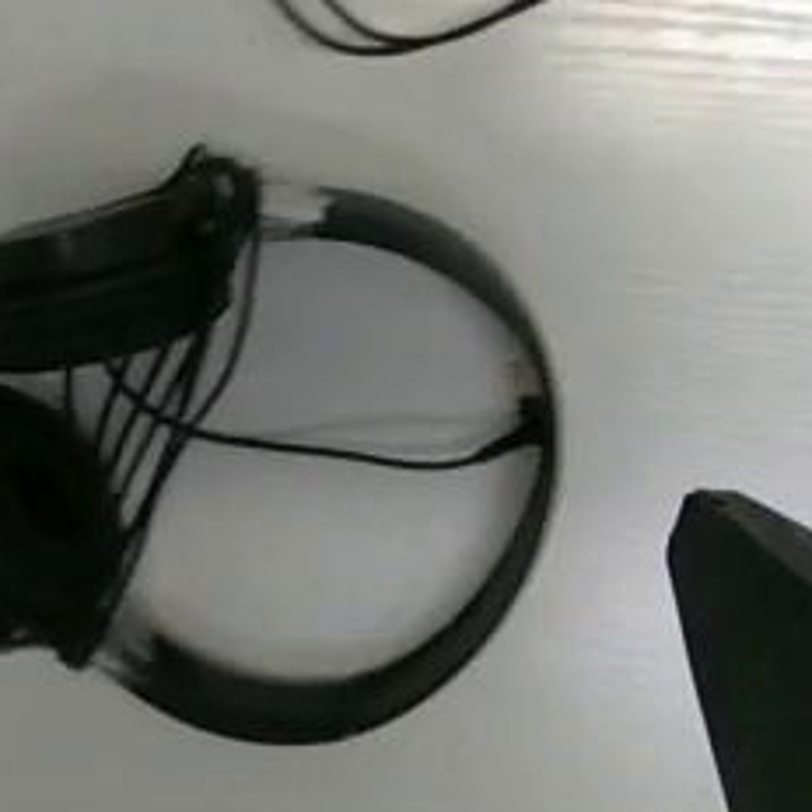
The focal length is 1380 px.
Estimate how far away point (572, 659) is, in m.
0.392
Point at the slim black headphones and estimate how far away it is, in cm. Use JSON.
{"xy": [19, 505], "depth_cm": 35.5}
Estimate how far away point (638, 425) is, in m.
0.376
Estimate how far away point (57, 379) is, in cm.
39.4
